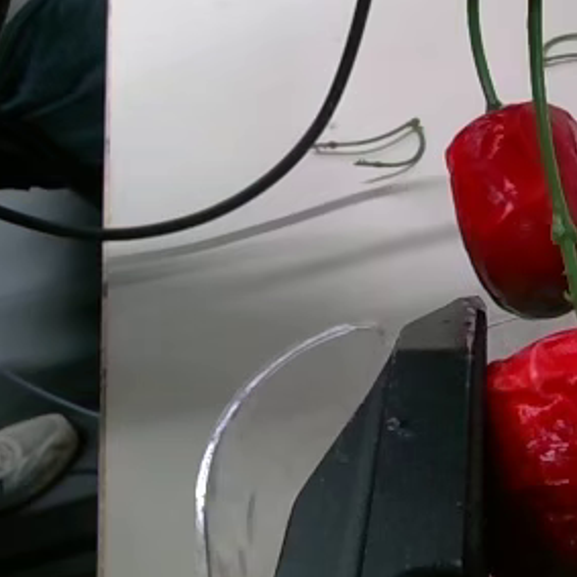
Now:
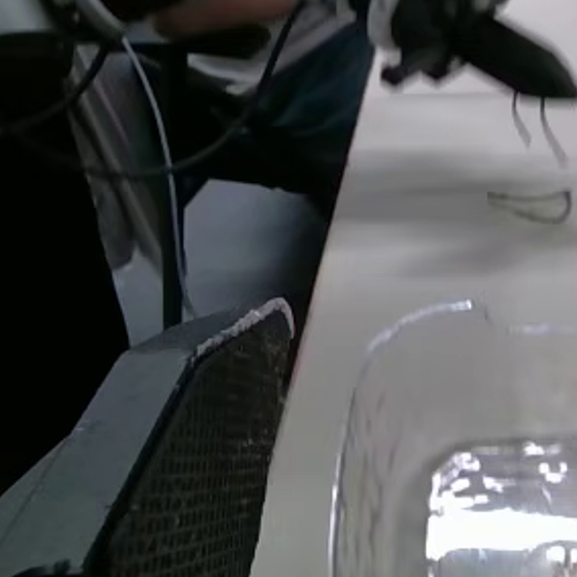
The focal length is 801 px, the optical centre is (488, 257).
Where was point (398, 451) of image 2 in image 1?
hidden
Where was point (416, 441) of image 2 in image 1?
hidden
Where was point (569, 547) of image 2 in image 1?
out of view
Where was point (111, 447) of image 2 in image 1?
on the gripper
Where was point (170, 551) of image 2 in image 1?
on the gripper
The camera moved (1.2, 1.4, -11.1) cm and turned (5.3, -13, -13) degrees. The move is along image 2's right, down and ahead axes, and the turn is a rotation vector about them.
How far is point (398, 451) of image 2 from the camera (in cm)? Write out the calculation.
Match in image 1: hidden, so can't triangulate
Depth by eye ≈ 35.2 cm
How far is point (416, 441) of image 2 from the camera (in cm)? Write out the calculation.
Match in image 1: hidden, so can't triangulate
Depth by eye ≈ 35.5 cm
